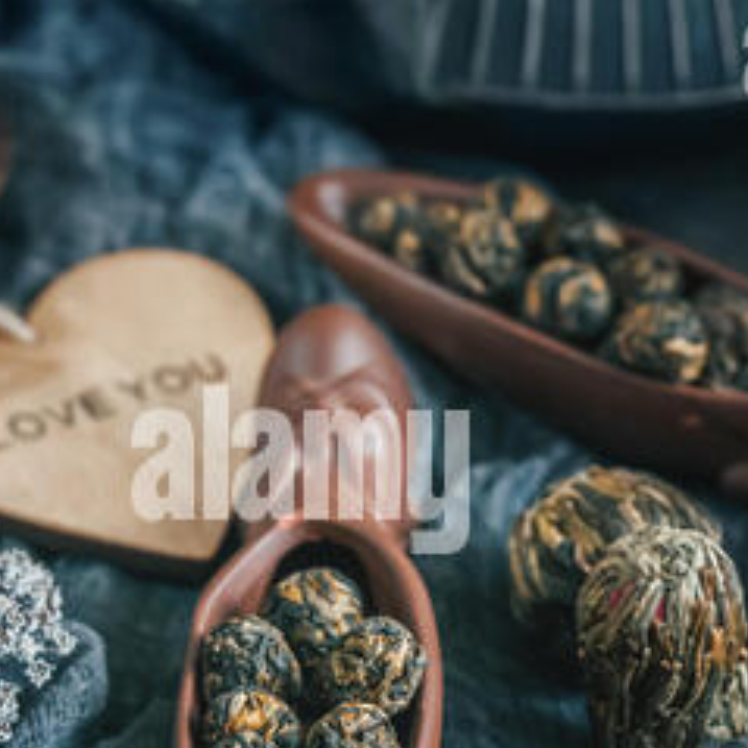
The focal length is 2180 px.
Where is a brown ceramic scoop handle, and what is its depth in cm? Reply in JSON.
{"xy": [339, 424], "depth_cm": 37.2}
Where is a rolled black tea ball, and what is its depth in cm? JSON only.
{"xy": [661, 652], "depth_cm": 33.2}
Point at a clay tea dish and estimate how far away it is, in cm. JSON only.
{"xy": [242, 589], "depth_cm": 34.9}
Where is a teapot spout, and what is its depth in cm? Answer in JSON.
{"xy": [311, 4], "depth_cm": 42.0}
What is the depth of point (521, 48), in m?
0.435
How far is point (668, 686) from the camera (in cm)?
33.5
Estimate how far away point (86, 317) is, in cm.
42.1
